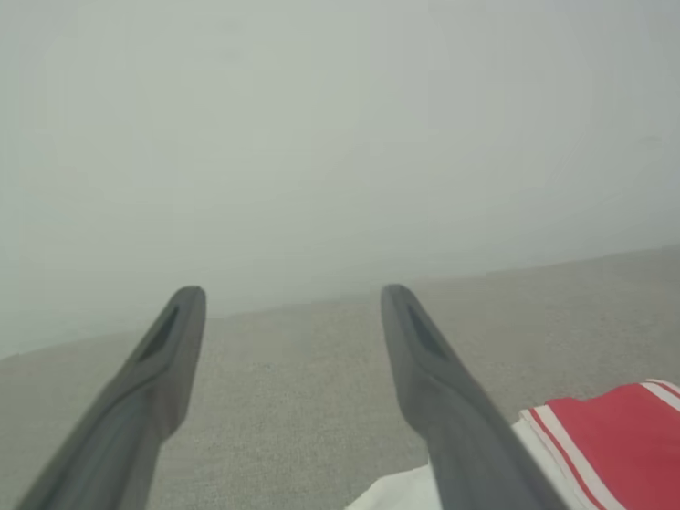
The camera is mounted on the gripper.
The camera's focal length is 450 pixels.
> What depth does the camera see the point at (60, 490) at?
58 millimeters.
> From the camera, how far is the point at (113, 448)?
65 millimeters.
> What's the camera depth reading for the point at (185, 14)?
507 millimeters.
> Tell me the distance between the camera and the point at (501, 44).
576 millimeters.
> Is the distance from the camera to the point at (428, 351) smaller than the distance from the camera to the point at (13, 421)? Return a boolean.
True
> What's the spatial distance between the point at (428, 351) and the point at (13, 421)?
397 millimeters.
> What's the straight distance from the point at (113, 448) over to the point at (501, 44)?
635 millimeters.
